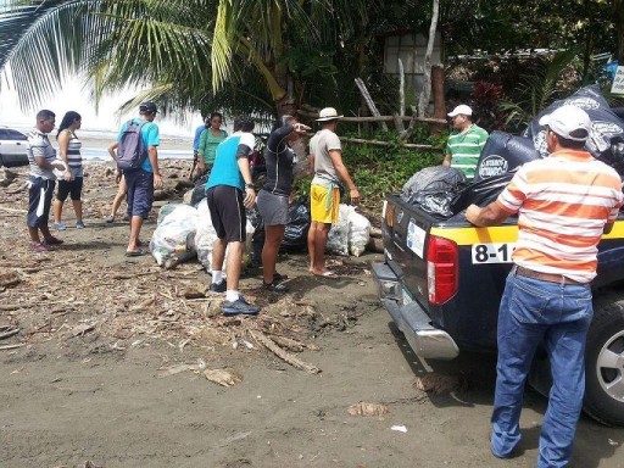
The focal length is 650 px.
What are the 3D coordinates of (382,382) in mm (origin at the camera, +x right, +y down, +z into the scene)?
(490, 1035, 4554)

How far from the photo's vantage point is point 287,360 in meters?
4.89

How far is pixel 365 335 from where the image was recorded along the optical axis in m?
5.44

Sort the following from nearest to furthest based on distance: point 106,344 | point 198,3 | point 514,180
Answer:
1. point 514,180
2. point 106,344
3. point 198,3

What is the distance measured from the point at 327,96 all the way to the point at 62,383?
7.57 metres

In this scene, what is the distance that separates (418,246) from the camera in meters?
4.00

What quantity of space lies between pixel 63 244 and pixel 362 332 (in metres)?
4.56

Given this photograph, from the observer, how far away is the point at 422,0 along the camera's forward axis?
1125 cm

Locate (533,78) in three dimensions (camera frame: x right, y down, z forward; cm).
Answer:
(396, -278, 1164)

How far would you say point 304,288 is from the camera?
651 centimetres

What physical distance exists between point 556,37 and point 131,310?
11.7m

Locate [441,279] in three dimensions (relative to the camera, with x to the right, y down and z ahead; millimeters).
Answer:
(733, 258, 3677)

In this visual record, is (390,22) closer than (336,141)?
No

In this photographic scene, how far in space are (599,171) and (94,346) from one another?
3859 millimetres

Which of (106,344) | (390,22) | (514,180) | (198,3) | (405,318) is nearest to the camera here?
(514,180)

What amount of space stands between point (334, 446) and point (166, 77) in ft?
24.2

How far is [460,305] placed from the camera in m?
3.70

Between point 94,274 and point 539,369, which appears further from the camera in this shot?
point 94,274

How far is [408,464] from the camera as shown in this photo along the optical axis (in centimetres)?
349

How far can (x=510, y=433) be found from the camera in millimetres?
3490

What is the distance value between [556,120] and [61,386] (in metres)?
3.58

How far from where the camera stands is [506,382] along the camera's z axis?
135 inches

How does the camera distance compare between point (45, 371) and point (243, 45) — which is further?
point (243, 45)
